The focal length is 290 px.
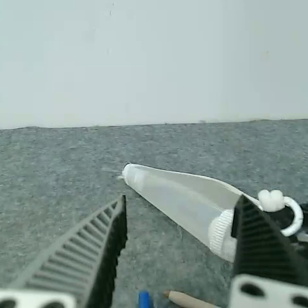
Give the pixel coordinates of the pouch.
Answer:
(175,196)

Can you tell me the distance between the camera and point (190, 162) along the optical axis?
15.42 inches

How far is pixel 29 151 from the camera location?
413 mm

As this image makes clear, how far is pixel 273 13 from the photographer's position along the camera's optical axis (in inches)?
16.93

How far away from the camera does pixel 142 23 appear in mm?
414

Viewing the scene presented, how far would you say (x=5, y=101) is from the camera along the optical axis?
18.29 inches

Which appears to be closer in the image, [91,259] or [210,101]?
[91,259]

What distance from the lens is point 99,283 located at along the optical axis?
8.4 cm

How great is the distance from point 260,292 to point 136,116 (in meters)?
0.44

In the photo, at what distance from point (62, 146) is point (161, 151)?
0.14 metres

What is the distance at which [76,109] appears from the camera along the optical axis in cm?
48.0

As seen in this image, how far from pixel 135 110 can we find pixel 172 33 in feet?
0.44

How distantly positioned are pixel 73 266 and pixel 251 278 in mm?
49

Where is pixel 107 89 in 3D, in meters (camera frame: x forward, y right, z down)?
(0.468, -0.076, -0.103)

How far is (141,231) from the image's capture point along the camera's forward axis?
0.30 meters

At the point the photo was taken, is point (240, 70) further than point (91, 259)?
Yes

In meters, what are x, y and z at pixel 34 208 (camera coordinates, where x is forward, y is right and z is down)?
(0.339, -0.139, 0.064)

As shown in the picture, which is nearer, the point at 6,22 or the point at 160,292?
the point at 160,292

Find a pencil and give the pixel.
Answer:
[192, 300]
